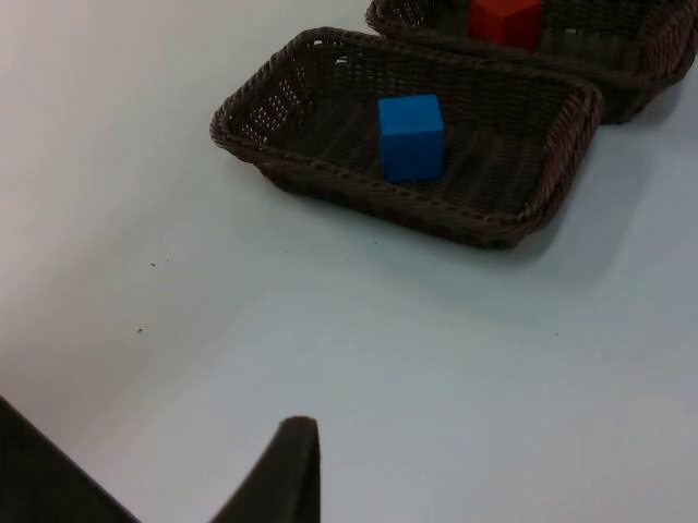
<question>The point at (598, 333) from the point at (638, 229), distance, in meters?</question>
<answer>0.114 metres</answer>
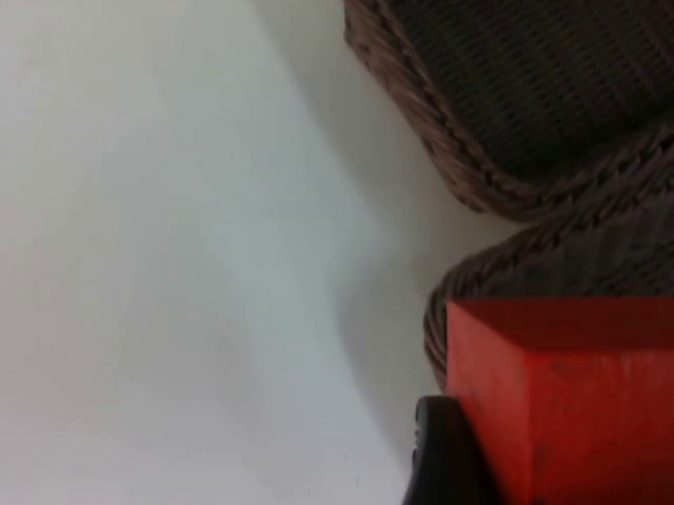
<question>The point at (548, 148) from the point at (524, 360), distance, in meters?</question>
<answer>0.300 metres</answer>
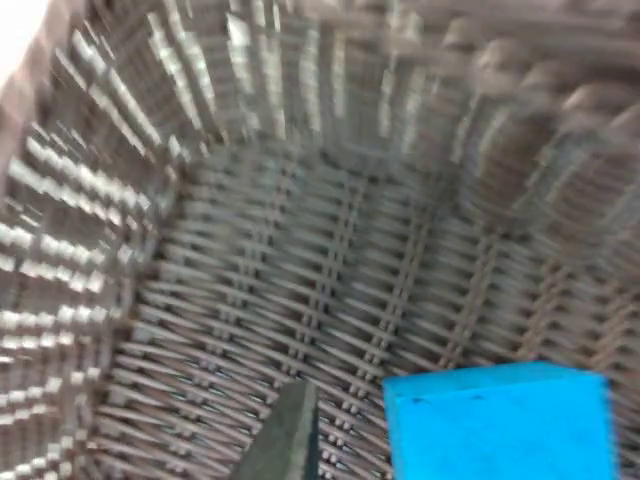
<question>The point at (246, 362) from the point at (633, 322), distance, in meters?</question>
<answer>0.121 metres</answer>
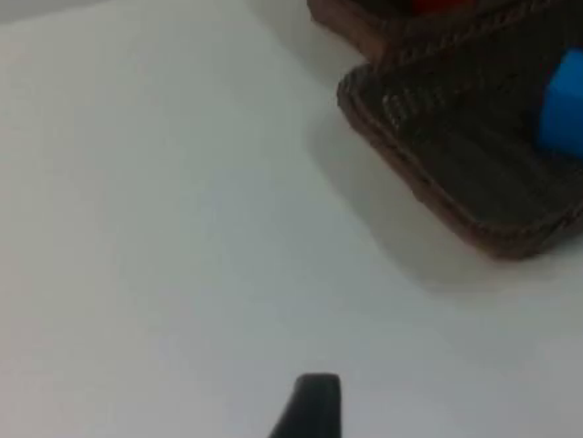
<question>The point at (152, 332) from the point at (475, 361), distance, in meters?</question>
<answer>0.195 metres</answer>
